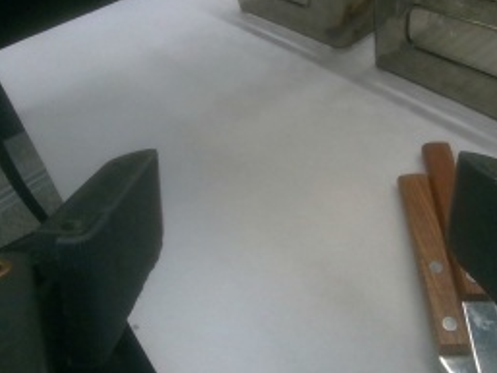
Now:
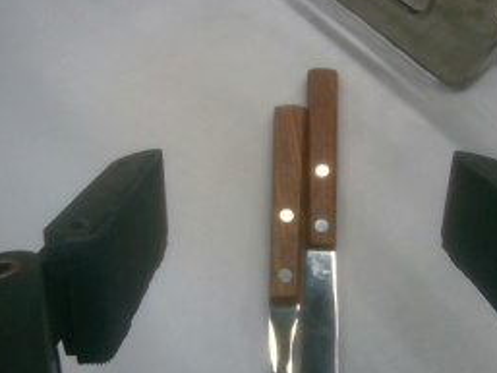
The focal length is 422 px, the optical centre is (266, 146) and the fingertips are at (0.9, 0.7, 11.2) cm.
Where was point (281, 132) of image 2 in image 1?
[410, 195]
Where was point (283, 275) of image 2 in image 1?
[447, 323]
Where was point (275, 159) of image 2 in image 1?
[409, 220]
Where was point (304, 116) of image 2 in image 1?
[429, 181]
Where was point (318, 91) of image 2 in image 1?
[435, 160]
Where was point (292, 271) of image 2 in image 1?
[456, 319]
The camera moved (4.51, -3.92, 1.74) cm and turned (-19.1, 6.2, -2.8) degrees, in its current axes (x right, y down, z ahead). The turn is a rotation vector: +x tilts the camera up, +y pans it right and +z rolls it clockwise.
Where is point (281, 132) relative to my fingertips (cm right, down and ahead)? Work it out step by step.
In image 1: (410, 195)
Lens distortion: small
With the camera's turn undone = (410, 195) rotated by (19.1, -6.2, 2.8) degrees = (363, 59)
Parallax in x = 363 - 281 = 82 px
Pixels from centre = 363 - 266 = 97 px
Depth = (focal length * move right - pixels from centre * move ahead) / parallax = (422 * 4.51 - 97 * 1.74) / 82 = (1903.22 - 168.78) / 82 = 1734.44 / 82 = 21.2 cm
Right of the camera = (x - centre x) * depth / focal length = (281 - 266) * 21.2 / 422 = 0.8 cm
Down from the camera = (y - centre y) * depth / focal length = (132 - 146) * 21.2 / 422 = -0.7 cm
From the fingertips = (right, down, depth) - fingertips = (0.8, -0.7, 21.2) - (0.9, 0.7, 11.2) = (-0.1, -1.4, 10.0) cm
If I closed now, would that point be between the fingertips? no
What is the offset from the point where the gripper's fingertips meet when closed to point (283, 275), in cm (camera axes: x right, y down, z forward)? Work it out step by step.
In image 1: (447, 323)
Lens distortion: small
With the camera's turn undone = (447, 323) rotated by (19.1, -6.2, 2.8) degrees = (379, 176)
Parallax in y = 176 - 275 = -99 px
Pixels from centre = 176 - 146 = 30 px
Depth = (focal length * move down - pixels from centre * move ahead) / parallax = (422 * (-3.92) - 30 * 1.74) / (-99) = (-1654.24 - 52.2) / (-99) = -1706.44 / (-99) = 17.2 cm
Right of the camera = (x - centre x) * depth / focal length = (283 - 266) * 17.2 / 422 = 0.7 cm
Down from the camera = (y - centre y) * depth / focal length = (275 - 146) * 17.2 / 422 = 5.3 cm
From the fingertips = (right, down, depth) - fingertips = (0.7, 5.3, 17.2) - (0.9, 0.7, 11.2) = (-0.2, 4.6, 6.0) cm
If I closed now, would that point be between the fingertips? no
